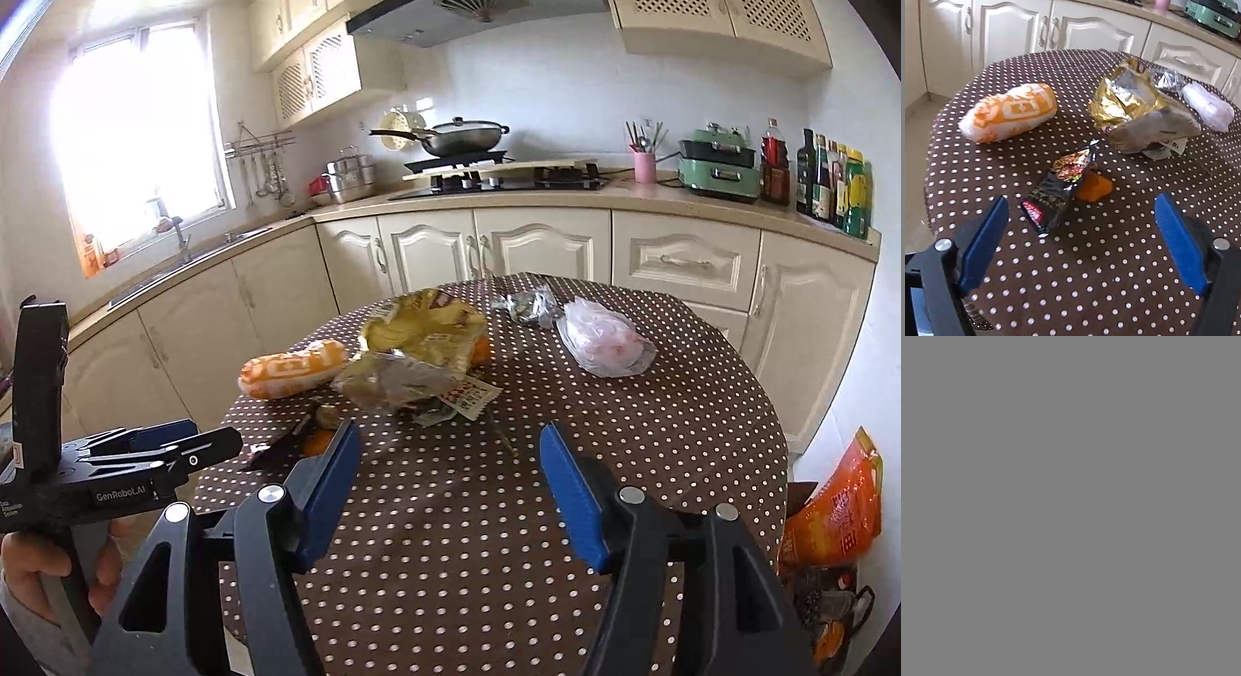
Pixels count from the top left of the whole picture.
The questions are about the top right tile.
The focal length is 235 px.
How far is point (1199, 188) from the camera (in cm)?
24.3
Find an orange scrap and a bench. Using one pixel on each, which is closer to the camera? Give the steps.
Orange scrap: pixel (1096, 185), depth: about 21.4 cm
Bench: pixel (1117, 281), depth: about 15.4 cm
Comparison: 15.4 < 21.4
Closer: bench
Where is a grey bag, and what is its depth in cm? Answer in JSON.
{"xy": [1155, 130], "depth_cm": 23.1}
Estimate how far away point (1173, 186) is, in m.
0.239
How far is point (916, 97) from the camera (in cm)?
120.7
